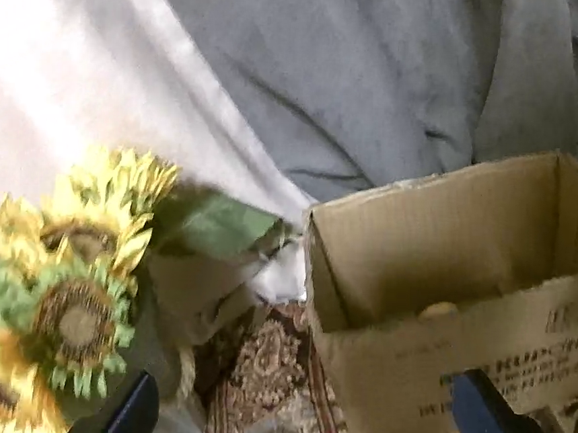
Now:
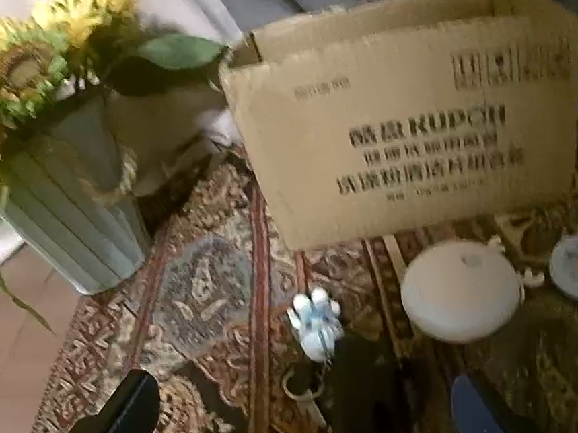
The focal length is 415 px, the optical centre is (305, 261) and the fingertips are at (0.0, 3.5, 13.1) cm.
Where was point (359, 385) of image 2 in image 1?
out of view
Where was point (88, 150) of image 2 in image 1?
[147, 365]
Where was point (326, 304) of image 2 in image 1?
out of view
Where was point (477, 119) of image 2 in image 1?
[556, 350]
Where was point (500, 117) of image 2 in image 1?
[576, 345]
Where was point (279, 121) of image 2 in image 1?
[375, 372]
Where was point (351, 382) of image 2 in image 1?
out of view
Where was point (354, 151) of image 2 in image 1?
[441, 388]
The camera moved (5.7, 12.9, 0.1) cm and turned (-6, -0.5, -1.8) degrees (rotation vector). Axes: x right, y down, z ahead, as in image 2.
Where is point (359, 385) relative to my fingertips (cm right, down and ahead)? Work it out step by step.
Same point in image 1: out of view, so can't triangulate
Depth ≈ 19.5 cm
Right of the camera ≈ 2.6 cm
Down from the camera ≈ 6.0 cm
Offset = (right, down, depth) - fingertips = (2.6, 6.0, 19.5) - (0.0, 3.5, 13.1) = (2.6, 2.5, 6.4) cm
If I closed now, would that point be between the fingertips? no
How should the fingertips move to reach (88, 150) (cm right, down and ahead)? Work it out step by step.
Same point in image 1: (147, 365)
Lens distortion: too large to triangulate
Depth ≈ 28.5 cm
Right of the camera ≈ -17.0 cm
Down from the camera ≈ -8.7 cm
Offset = (right, down, depth) - fingertips = (-17.0, -8.7, 28.5) - (0.0, 3.5, 13.1) = (-17.0, -12.2, 15.4) cm
If I closed now, would that point be between the fingertips? no
